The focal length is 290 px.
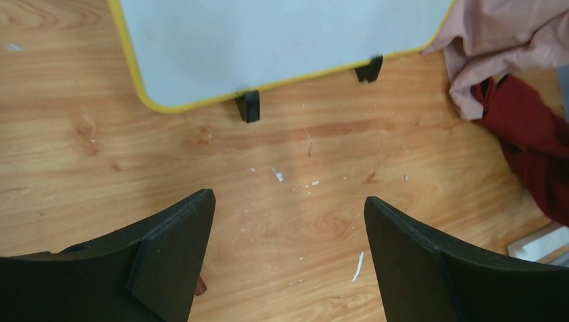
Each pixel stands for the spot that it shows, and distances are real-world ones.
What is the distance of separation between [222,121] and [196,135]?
0.090 ft

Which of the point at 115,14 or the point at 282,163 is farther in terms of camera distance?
the point at 282,163

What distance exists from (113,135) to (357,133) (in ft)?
0.81

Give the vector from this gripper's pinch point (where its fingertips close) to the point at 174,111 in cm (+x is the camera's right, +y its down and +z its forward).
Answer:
(-9.0, -6.1, 8.0)

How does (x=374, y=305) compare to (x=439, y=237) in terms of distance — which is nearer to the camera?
(x=439, y=237)

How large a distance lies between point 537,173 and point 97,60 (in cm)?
59.2

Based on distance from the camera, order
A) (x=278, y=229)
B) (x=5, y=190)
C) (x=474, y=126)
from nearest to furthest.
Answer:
(x=5, y=190) → (x=278, y=229) → (x=474, y=126)

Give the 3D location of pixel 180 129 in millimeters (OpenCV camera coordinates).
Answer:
(-96, -30, 256)

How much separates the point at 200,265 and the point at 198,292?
133 millimetres

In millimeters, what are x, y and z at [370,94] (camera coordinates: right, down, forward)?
(99, -84, 353)

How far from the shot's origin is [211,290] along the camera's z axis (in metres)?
0.25

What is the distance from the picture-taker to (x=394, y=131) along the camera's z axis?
14.32 inches

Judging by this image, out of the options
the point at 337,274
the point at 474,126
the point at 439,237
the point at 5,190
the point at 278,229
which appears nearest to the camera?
the point at 439,237

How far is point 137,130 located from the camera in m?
0.24

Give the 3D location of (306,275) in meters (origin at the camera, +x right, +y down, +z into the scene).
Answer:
(0.017, 0.113, 0.294)

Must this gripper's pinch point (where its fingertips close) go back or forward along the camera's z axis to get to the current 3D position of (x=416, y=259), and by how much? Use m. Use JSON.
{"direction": "back", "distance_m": 0.062}

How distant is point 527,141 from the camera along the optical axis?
1.407 ft

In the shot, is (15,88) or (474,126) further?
(474,126)

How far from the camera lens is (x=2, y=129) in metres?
0.20

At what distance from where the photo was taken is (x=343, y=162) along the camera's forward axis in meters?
0.33

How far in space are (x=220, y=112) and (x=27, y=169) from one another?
5.93 inches

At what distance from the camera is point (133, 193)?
0.774ft

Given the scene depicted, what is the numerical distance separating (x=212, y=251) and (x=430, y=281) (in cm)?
21.3

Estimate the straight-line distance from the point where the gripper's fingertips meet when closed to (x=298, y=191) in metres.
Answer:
0.15

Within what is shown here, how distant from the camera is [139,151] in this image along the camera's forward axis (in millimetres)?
241

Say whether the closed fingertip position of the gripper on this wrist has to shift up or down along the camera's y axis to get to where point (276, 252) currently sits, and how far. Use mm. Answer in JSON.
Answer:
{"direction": "down", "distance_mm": 68}

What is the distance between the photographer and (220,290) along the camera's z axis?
0.26 m
